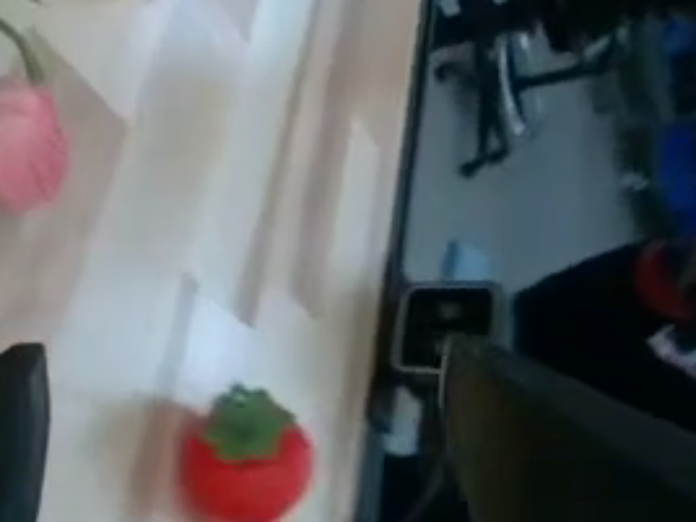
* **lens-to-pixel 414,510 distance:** 38.1 centimetres
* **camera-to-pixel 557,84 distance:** 376.4 centimetres
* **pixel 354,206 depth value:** 39.9 centimetres
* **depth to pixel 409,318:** 39.9 centimetres
